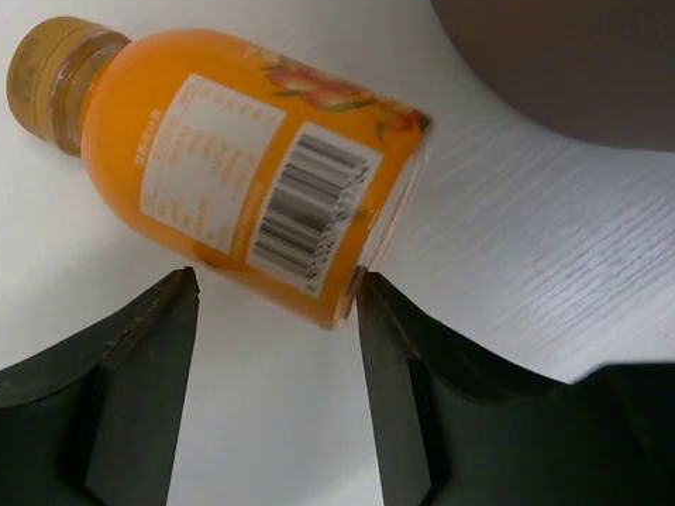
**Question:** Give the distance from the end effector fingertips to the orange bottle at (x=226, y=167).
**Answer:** The gap between the jaw tips and the orange bottle at (x=226, y=167) is about 1.7 inches.

